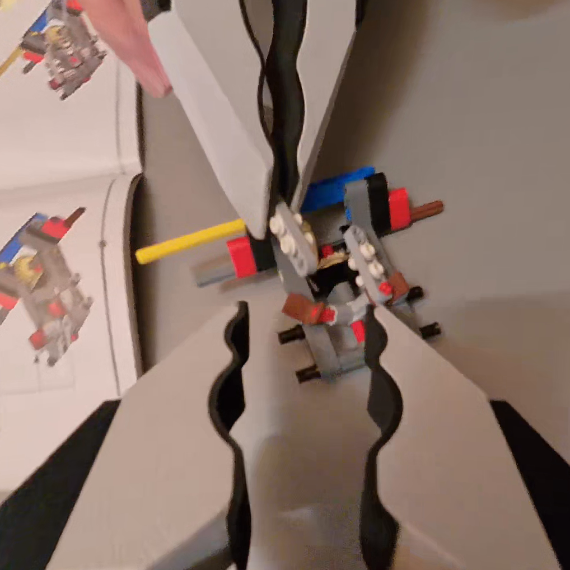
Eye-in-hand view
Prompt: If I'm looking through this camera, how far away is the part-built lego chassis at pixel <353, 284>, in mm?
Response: 174mm

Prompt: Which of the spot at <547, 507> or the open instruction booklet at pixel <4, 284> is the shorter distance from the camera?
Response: the spot at <547, 507>

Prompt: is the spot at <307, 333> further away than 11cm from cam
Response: yes

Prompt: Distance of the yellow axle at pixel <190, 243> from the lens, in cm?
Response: 16.8cm

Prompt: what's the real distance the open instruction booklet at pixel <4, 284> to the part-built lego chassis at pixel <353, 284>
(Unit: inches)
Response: 5.4in

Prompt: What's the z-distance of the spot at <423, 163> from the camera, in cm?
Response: 19.8cm

